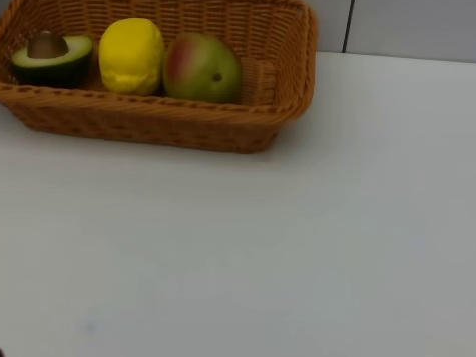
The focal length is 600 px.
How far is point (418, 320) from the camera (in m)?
0.440
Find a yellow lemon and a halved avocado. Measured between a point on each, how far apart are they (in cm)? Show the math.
Yellow lemon: at (130, 48), depth ≈ 53.4 cm
Halved avocado: at (66, 70), depth ≈ 55.8 cm
Difference in the image plane ≈ 6.4 cm
Depth difference = 55.8 - 53.4 = 2.4 cm
Total distance = √(difference in the image plane² + depth difference²) = √(6.4² + 2.4²) = 6.8 cm
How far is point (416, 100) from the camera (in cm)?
61.5
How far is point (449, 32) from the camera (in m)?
0.634
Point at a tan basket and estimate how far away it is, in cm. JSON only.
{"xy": [271, 30], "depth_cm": 62.2}
